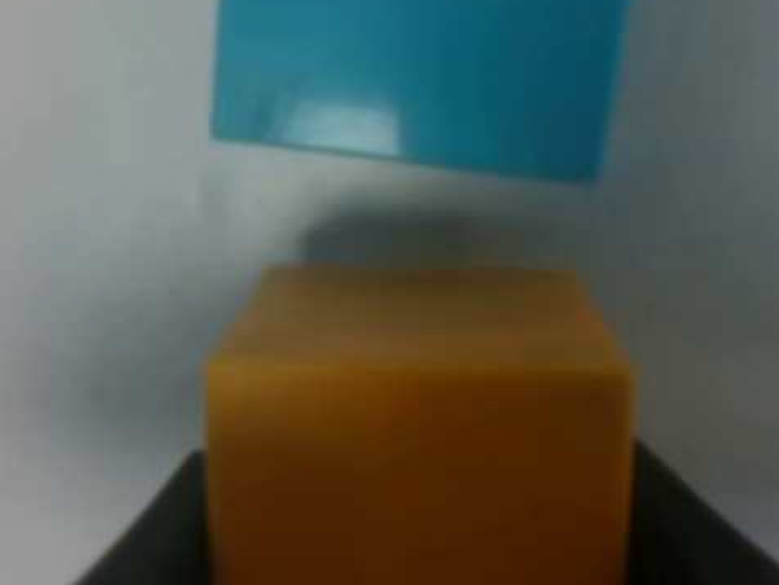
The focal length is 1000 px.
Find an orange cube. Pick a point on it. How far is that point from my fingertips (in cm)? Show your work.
Where the fingertips would meet: pixel (390, 493), depth ~ 12.0 cm
Orange cube: pixel (423, 428), depth ~ 10.1 cm
Ahead = object depth - fingertip depth = 10.1 - 12.0 = -1.9 cm
Right of the fingertips ~ 0.3 cm
Down from the fingertips ~ -1.1 cm
Total distance = sqrt(ahead**2 + right**2 + down**2) = sqrt((-1.9)**2 + 0.3**2 + (-1.1)**2) = 2.2 cm
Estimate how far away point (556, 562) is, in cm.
10.5
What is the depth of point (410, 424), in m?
0.101
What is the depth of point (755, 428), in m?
0.136
